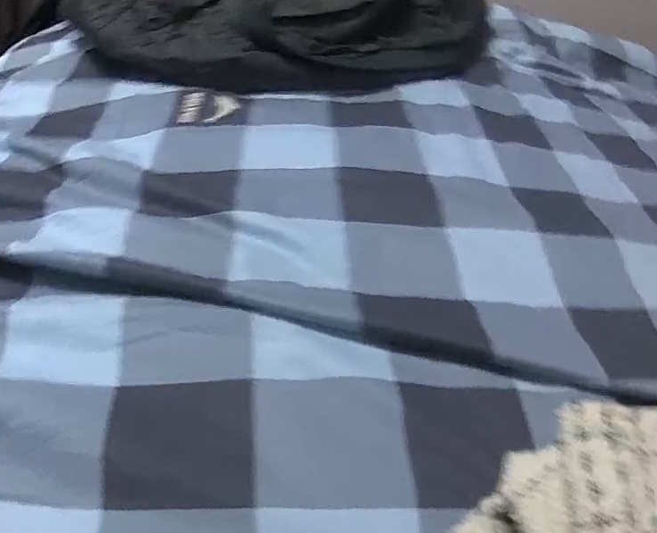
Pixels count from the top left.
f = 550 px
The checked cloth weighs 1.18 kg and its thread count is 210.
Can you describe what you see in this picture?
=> A checked cloth in light blue, grey-blue and near-black fills most of the view, with a puffy black item at the top and something cream with dark flecks in the bottom right corner.
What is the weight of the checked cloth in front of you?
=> The checked cloth weighs 1.18 kg.
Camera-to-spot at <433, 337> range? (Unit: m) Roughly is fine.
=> 0.35 meters
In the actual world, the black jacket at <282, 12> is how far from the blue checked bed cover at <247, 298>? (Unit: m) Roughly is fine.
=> 0.43 meters
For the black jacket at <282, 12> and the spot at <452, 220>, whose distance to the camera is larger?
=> The black jacket at <282, 12>
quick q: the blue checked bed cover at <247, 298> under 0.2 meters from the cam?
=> No
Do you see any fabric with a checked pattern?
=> Yes, I do.
